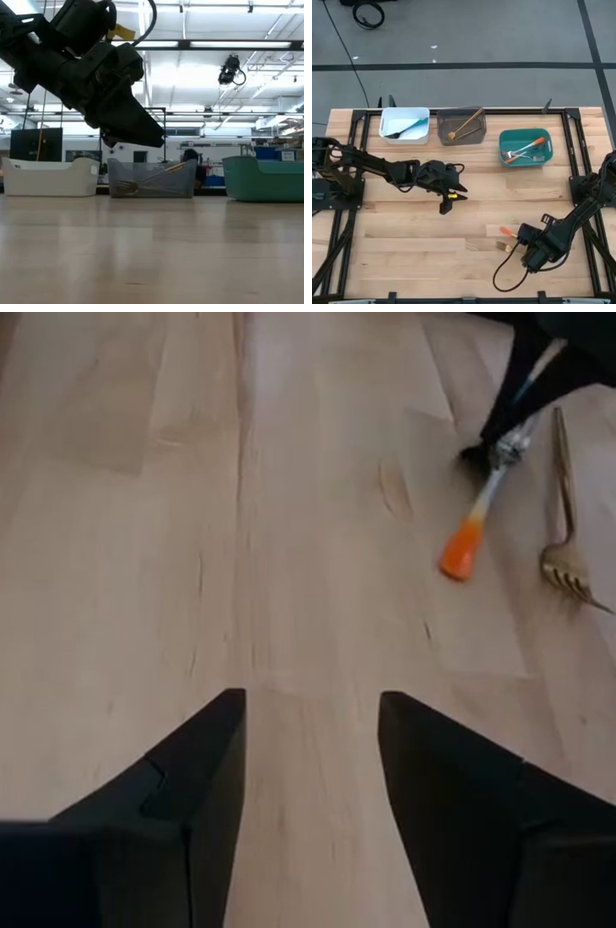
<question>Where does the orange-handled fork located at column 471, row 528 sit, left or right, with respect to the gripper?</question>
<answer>right</answer>
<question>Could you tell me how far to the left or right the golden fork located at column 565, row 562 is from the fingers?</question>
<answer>right 5.7 inches</answer>
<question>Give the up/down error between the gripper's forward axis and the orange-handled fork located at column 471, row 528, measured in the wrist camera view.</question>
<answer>up 0.2 inches</answer>
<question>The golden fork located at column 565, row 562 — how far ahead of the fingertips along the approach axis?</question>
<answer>7.5 inches</answer>
